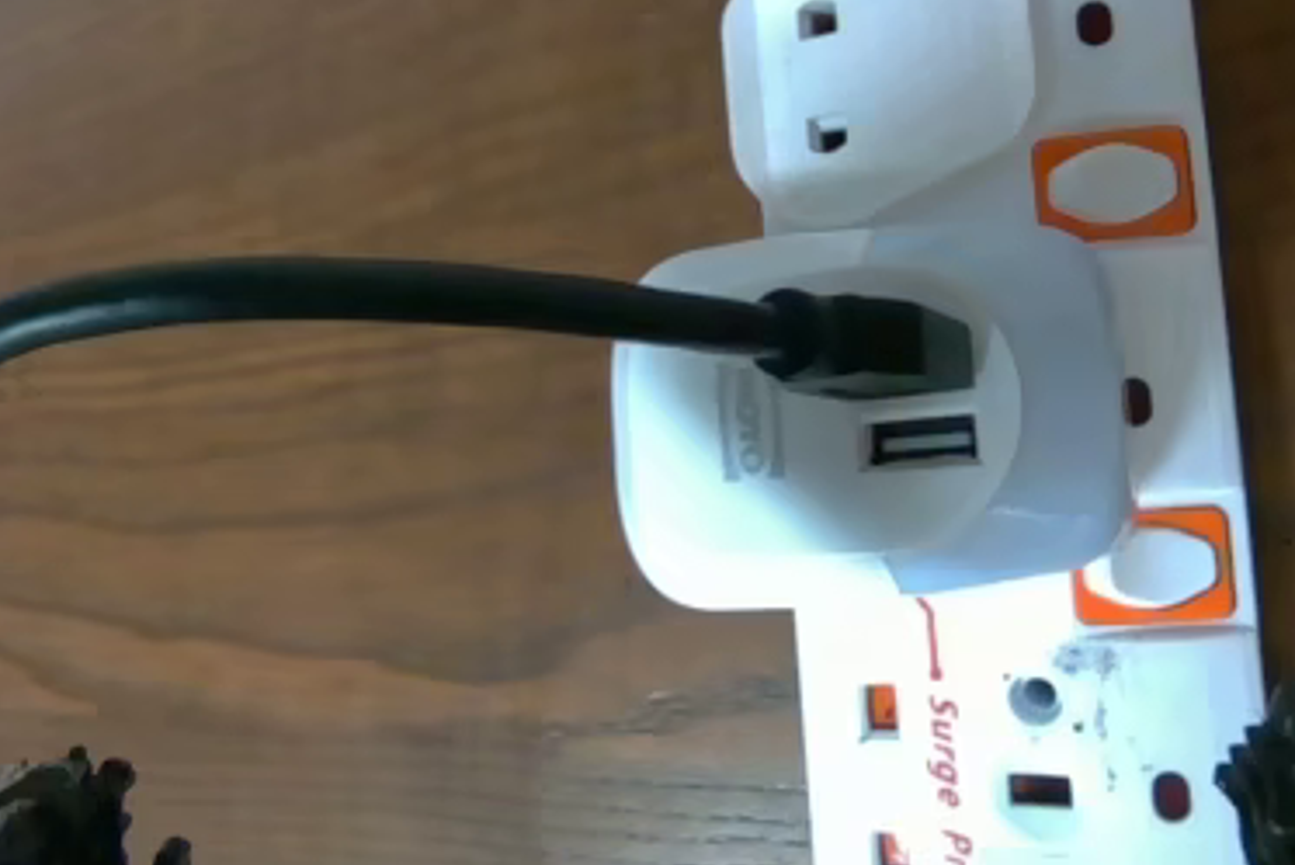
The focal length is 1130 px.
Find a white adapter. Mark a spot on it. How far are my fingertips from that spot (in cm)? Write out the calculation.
Where the fingertips would meet: pixel (639, 825), depth ≈ 9.5 cm
White adapter: pixel (987, 526), depth ≈ 13.3 cm
Forward = object depth − fingertip depth = 13.3 − 9.5 = 3.8 cm
Right of the fingertips ≈ 4.1 cm
Down from the fingertips ≈ -2.1 cm
Straight-line distance = √(forward² + right² + down²) = √(3.8² + 4.1² + (-2.1)²) = 6.0 cm
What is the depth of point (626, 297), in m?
0.093
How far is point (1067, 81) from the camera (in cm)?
16.1
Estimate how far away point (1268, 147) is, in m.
0.173
